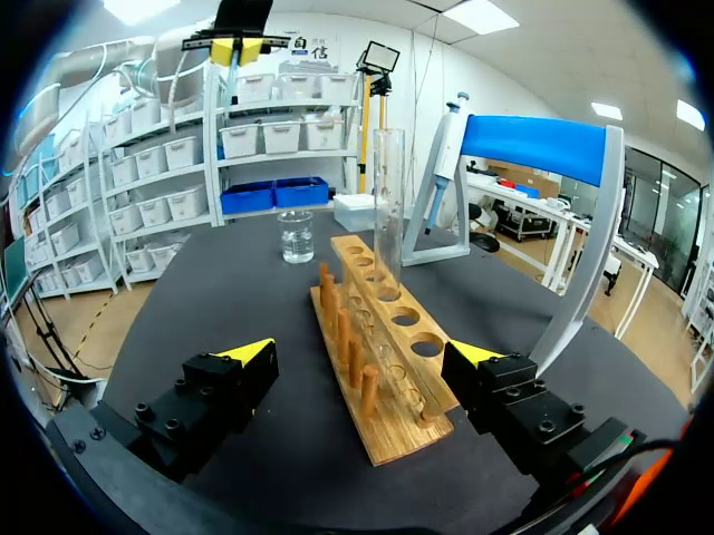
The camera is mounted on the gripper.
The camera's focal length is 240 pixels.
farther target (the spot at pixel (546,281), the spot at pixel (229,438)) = spot at pixel (546,281)
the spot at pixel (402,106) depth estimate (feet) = 7
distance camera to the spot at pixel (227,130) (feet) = 4
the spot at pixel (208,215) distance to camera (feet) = 5
